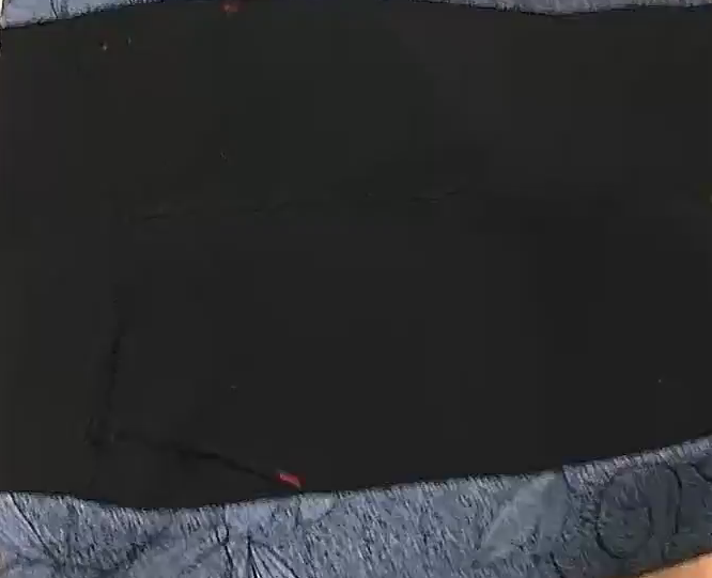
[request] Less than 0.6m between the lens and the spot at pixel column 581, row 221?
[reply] Yep.
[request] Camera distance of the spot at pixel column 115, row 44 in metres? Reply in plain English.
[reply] Roughly 0.337m from the viewpoint.
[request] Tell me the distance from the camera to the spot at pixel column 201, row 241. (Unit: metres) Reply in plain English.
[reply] That's 0.293m.
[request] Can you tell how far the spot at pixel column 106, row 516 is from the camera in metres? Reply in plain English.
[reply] About 0.244m from the camera.
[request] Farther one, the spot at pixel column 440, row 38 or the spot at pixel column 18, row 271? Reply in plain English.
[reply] Probably the spot at pixel column 440, row 38.
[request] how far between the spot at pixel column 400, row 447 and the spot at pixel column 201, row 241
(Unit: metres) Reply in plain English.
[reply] Estimated: 0.126m.
